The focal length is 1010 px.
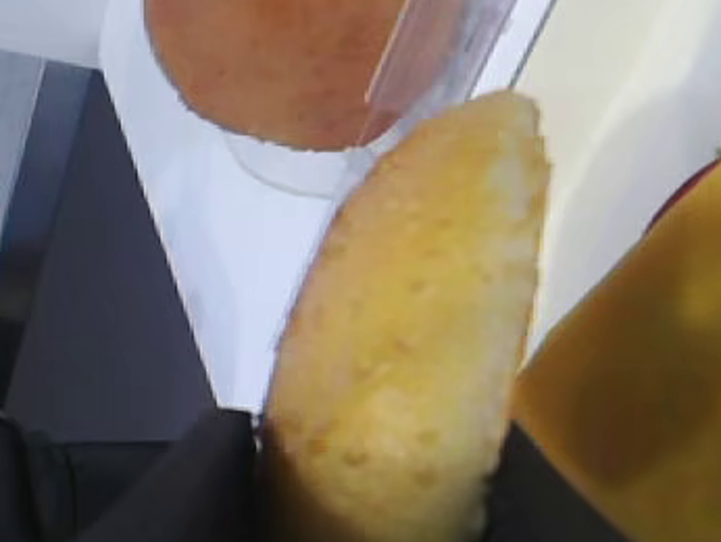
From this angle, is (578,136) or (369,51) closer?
(578,136)

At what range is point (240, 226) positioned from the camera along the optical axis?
18.75 inches

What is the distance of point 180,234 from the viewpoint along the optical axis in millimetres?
550

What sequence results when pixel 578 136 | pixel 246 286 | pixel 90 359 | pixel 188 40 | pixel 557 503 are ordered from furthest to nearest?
pixel 90 359
pixel 246 286
pixel 188 40
pixel 578 136
pixel 557 503

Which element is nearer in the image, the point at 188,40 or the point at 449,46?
the point at 188,40

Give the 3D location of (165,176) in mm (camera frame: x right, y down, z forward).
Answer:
(-111, -54, 581)

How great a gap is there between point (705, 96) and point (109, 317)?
19.42 inches

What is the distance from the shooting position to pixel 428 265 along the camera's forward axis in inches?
4.29

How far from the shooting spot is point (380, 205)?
0.385 feet

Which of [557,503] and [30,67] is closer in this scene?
[557,503]

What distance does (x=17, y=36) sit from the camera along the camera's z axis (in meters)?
0.728

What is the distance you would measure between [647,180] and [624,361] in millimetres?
82

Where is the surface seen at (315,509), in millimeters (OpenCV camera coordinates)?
(-5, 25, 108)

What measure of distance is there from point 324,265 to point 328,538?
3.2cm

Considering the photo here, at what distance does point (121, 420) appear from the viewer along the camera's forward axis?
61.4cm

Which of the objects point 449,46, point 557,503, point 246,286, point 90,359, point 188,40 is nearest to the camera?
point 557,503

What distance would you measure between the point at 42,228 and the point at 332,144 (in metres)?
0.577

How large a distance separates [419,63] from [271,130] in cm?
5.0

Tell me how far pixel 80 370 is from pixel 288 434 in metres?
0.629

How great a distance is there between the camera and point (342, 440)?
0.345 feet

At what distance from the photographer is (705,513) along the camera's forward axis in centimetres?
16.3

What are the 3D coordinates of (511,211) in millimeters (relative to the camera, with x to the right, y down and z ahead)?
(17, -7, 112)

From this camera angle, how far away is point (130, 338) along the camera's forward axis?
0.613m
